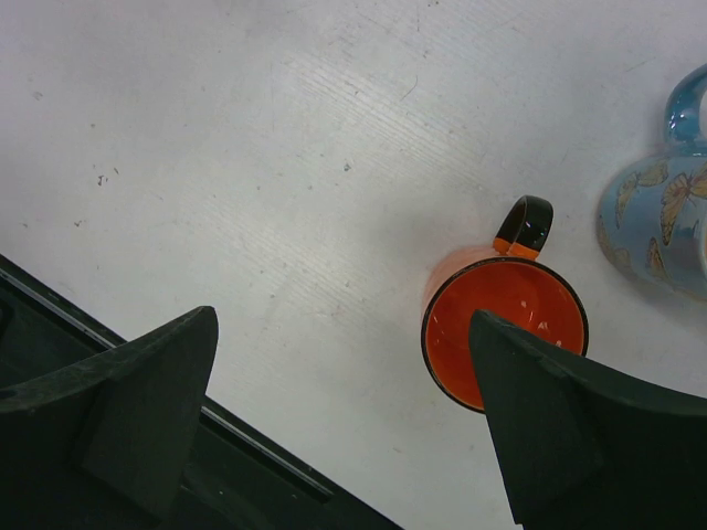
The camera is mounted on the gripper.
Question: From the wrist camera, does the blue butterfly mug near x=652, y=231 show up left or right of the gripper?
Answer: Right

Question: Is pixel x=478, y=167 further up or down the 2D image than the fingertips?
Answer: Up

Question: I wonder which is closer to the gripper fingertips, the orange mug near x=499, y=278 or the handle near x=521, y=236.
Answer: The handle

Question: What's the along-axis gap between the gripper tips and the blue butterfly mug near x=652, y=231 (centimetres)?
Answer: 7.3 centimeters

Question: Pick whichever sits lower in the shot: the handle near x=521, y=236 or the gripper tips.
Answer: The gripper tips

